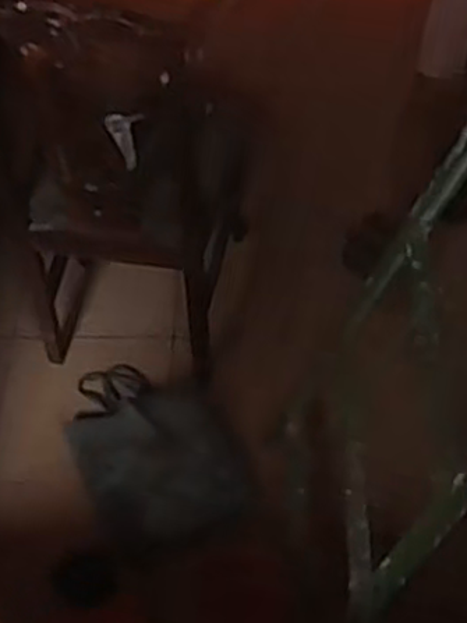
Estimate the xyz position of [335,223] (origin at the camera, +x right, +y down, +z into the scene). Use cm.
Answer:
(24.9, -21.3, 225.9)

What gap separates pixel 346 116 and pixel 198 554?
1.04m

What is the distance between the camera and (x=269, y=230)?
2.27 meters

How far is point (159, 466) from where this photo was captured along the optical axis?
5.991 ft

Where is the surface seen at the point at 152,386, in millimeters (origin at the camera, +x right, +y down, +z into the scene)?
(-179, 167, 2008)

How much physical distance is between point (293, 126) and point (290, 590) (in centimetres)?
105.5

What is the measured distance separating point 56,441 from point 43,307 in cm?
30.1

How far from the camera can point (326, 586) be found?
1.62 meters

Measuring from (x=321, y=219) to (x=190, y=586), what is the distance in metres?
0.95

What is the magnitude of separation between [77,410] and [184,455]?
304mm

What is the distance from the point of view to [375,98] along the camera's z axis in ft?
6.81

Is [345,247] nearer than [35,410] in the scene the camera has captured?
No

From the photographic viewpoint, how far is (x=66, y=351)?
209.8 centimetres

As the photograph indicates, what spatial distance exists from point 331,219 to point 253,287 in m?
0.25

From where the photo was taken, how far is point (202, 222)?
1.89m

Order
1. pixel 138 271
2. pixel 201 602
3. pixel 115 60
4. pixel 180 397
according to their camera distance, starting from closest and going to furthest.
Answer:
1. pixel 115 60
2. pixel 201 602
3. pixel 180 397
4. pixel 138 271

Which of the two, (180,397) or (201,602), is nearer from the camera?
(201,602)

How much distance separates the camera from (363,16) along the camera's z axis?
1.97 meters

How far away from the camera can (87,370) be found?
2.08 meters

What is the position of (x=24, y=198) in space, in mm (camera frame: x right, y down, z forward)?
(-418, -224, 1833)

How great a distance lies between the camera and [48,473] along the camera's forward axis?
1897 mm

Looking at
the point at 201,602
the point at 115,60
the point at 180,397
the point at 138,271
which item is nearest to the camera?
the point at 115,60

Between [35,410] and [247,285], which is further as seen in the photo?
[247,285]
